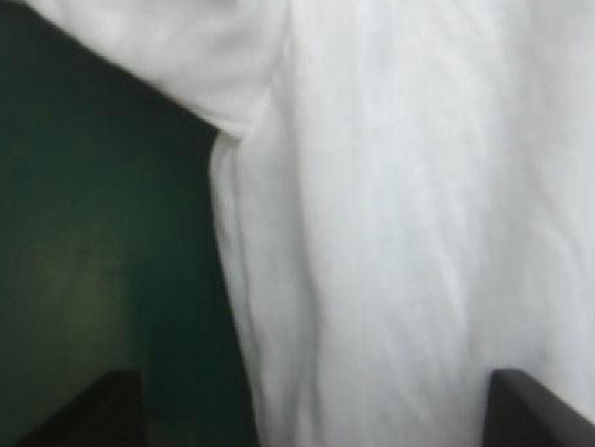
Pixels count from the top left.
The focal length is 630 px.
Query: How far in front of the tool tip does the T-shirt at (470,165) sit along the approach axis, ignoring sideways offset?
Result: 12 millimeters along the approach axis.
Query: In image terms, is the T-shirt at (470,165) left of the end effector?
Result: No.
